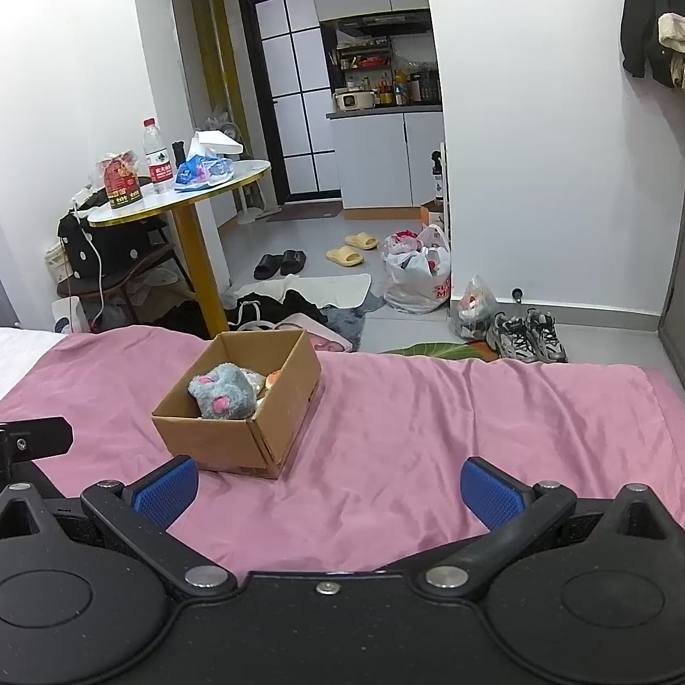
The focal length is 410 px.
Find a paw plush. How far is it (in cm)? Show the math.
Position in the image: (222, 392)
Edge pixels: (199, 407), (250, 383)
Size in the image = sqrt((250 - 199)^2 + (407 - 383)^2) = 56 px
Physical size ≈ 7.3 cm
Depth = focal length * physical size / size in the image = 410 * 7.3 / 56 = 53.4 cm
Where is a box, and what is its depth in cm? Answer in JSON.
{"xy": [253, 447], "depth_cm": 43.9}
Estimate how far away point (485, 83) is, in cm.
101.0
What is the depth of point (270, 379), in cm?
59.0
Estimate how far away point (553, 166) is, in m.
1.096
